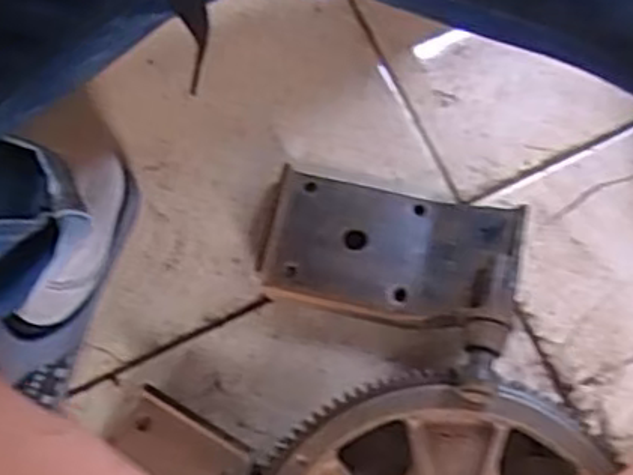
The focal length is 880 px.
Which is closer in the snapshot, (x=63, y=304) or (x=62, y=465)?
(x=62, y=465)

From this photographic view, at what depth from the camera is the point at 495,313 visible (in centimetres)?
65.4

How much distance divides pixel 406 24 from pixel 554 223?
0.702 ft

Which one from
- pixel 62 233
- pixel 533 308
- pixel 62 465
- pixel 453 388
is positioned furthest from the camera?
pixel 533 308

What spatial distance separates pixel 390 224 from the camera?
0.716 m

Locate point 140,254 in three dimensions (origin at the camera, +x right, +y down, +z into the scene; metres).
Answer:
(-0.145, 0.014, 0.729)

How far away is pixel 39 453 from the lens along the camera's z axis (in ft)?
0.681

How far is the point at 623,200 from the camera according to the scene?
2.419 ft

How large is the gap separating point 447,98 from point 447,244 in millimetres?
136

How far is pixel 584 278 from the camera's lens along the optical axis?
0.725 m

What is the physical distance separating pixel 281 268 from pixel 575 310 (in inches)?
9.50

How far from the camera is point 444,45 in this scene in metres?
0.766

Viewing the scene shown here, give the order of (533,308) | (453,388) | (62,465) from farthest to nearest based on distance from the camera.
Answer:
(533,308), (453,388), (62,465)

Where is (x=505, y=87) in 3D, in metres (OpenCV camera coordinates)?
(0.163, -0.128, 0.756)

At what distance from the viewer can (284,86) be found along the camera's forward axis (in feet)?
2.502

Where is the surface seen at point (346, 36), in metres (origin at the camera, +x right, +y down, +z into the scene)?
(0.026, -0.174, 0.767)

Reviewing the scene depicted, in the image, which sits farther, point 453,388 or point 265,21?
point 265,21

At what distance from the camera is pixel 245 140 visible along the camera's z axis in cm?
75.0

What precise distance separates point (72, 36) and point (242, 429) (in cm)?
37.0

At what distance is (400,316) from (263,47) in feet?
0.873

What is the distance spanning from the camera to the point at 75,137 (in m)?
0.736

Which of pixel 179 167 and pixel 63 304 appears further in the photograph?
pixel 179 167

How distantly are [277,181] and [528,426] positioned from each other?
11.10 inches
